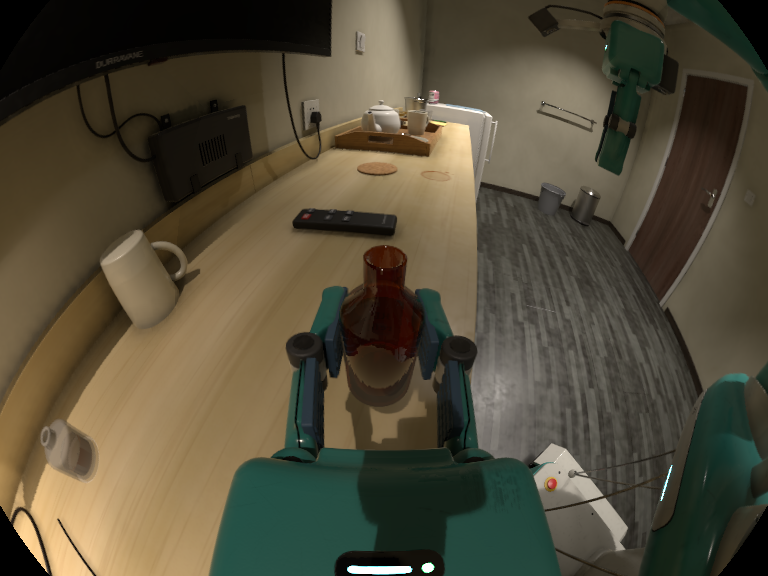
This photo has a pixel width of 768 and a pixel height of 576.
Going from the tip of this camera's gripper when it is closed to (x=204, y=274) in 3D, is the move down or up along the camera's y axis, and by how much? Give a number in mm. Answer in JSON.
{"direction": "up", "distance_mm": 36}

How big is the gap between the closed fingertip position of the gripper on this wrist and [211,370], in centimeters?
19.1

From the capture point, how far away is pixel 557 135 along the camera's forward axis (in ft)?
6.46

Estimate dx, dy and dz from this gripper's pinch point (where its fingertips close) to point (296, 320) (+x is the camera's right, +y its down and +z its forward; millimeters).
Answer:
(-89, 16, 127)

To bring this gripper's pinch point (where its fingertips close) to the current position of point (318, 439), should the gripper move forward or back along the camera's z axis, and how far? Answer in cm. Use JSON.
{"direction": "back", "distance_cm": 6.1}

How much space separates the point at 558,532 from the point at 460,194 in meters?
0.93

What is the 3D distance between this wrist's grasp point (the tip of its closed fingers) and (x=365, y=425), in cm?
10.5

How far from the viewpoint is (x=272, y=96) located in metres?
0.47

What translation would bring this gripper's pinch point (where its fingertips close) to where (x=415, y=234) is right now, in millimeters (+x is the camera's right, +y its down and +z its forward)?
(49, -97, 255)

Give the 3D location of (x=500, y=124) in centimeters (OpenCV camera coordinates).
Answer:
(115.6, -162.3, 211.7)

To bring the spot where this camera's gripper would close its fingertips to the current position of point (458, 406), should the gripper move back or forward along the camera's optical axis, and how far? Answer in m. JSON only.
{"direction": "back", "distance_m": 0.059}

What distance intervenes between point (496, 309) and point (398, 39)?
5.579 feet

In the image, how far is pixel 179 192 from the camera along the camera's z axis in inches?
11.82

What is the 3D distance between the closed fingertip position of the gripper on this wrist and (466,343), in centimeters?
4.8

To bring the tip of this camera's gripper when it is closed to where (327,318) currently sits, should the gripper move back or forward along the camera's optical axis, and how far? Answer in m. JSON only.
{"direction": "back", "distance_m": 0.021}

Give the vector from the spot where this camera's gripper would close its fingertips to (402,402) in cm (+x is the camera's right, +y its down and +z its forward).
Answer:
(1.7, 7.6, 6.8)

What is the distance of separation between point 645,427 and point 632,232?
212.3 centimetres

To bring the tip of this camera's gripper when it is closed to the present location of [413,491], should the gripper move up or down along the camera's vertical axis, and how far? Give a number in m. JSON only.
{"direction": "down", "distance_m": 0.023}

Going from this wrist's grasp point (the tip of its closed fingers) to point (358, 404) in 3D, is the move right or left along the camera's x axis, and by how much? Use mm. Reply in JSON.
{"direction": "left", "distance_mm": 19}

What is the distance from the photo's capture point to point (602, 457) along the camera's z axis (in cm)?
68.3
